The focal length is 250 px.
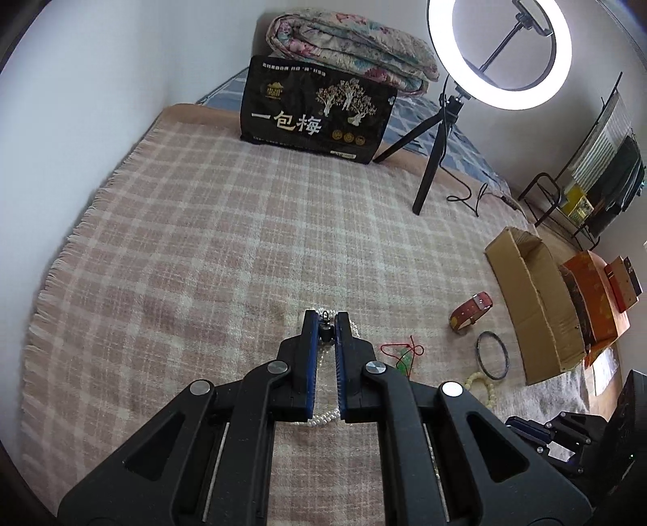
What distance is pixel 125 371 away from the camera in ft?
0.474

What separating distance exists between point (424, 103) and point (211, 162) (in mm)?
1267

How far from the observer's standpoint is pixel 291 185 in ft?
1.088

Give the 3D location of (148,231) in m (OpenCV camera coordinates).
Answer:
(-0.192, -0.027, 0.224)

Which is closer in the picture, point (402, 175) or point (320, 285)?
point (320, 285)

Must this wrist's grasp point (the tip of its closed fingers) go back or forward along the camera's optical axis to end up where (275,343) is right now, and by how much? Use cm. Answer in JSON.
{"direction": "forward", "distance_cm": 7.3}

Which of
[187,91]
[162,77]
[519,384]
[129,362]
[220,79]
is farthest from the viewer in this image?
[220,79]

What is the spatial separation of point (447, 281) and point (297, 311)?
0.208m

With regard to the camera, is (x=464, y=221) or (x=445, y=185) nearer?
(x=464, y=221)

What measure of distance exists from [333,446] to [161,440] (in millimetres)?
168

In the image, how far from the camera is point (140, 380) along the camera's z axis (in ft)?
0.479

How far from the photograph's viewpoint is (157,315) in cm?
18.1

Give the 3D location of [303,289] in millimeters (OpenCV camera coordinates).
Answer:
(-20, 33, 244)

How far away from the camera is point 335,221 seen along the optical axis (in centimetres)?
31.2

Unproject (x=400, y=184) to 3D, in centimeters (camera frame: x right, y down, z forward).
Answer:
(13.7, -12.7, 42.0)

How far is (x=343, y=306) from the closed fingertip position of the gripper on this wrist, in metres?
0.118

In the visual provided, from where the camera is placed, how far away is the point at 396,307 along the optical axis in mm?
263

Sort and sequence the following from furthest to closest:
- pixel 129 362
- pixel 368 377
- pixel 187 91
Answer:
1. pixel 187 91
2. pixel 129 362
3. pixel 368 377

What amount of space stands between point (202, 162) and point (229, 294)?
8.33 inches

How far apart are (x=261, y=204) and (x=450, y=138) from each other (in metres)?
0.873

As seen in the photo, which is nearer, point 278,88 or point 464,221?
point 278,88

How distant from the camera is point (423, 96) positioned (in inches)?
49.11

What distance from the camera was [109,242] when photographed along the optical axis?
0.198 m

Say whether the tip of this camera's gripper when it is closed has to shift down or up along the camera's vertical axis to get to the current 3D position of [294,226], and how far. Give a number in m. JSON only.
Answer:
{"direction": "up", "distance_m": 0.068}

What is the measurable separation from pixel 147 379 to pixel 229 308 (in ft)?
0.332

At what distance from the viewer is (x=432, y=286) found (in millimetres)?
295

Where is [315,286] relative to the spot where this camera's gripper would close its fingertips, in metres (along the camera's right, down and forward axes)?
(-0.008, -0.004, 0.120)
